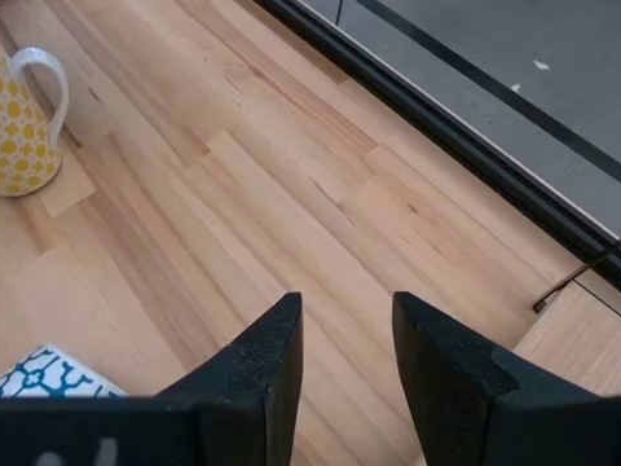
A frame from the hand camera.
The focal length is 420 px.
1. Estimate how far from the lens pixel (274, 326) is.
3.3 inches.
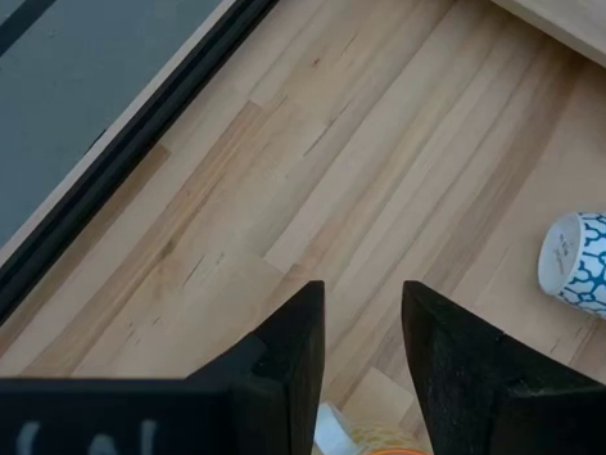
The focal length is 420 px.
2. Estimate how far from the lens pixel (349, 348) is.
12.8 inches.
